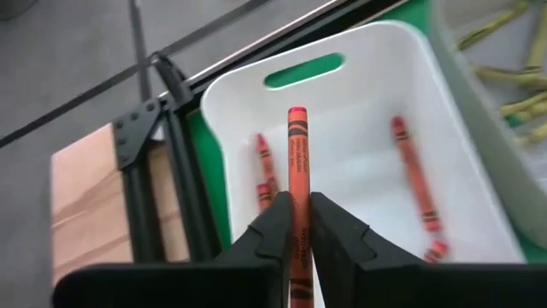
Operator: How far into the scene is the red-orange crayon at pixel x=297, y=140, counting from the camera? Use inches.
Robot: 4.1 inches
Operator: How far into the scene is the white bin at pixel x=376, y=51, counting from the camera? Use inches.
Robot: 7.0 inches
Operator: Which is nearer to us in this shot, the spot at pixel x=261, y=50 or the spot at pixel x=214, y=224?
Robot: The spot at pixel x=214, y=224
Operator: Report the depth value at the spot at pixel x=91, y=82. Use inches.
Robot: 67.7 inches
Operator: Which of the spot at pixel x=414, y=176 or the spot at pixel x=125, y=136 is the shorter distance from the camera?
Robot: The spot at pixel x=414, y=176
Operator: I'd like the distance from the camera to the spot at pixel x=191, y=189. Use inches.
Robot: 9.4 inches
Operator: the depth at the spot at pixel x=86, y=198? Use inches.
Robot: 11.7 inches
